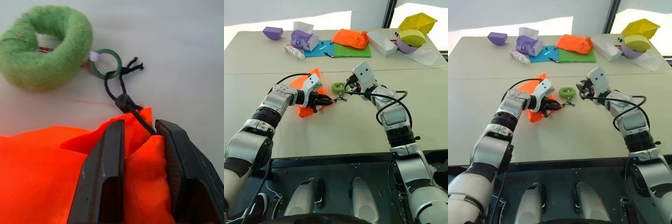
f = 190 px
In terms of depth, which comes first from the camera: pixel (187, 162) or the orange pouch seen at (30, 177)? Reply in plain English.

The nearer to the camera, of pixel (187, 162) and the orange pouch seen at (30, 177), is pixel (187, 162).

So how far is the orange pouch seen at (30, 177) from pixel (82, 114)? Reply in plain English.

The vector from the orange pouch seen at (30, 177) to pixel (82, 114) has a length of 48 millimetres.

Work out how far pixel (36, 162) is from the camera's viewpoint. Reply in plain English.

The photo places pixel (36, 162) at a depth of 88 millimetres.

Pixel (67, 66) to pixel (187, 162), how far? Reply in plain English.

Pixel (187, 162) lies at a distance from pixel (67, 66) of about 93 millimetres.

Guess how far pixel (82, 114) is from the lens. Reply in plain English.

The distance from the camera to pixel (82, 114) is 121 millimetres.

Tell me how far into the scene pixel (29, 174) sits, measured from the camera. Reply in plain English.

The camera depth at pixel (29, 174) is 87 millimetres.

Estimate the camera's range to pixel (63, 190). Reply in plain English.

From the viewpoint of this photo, pixel (63, 190) is 84 millimetres away.

